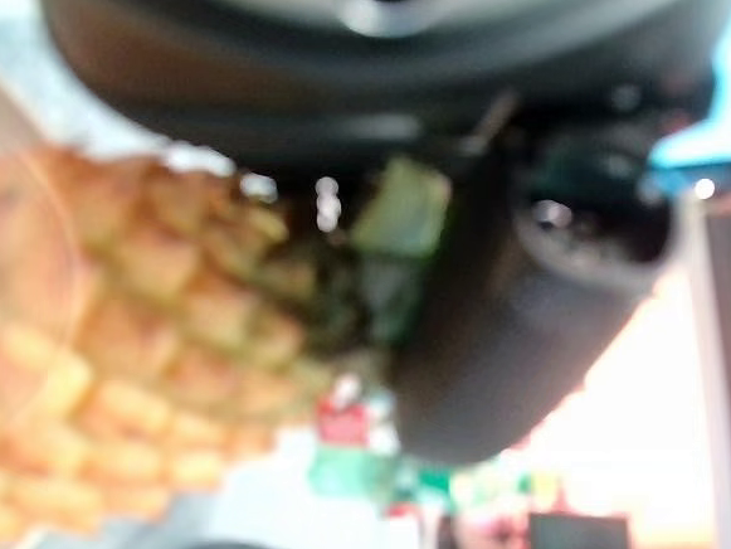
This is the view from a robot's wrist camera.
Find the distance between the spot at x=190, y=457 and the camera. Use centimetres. 10.4
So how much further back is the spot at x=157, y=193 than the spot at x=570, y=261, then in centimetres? 3.0
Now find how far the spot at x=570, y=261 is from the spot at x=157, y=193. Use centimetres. 9.2
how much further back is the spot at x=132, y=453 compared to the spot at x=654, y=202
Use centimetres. 3.5
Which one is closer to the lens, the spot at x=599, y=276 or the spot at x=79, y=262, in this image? spot at x=599, y=276
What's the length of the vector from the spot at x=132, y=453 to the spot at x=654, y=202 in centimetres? 12.7
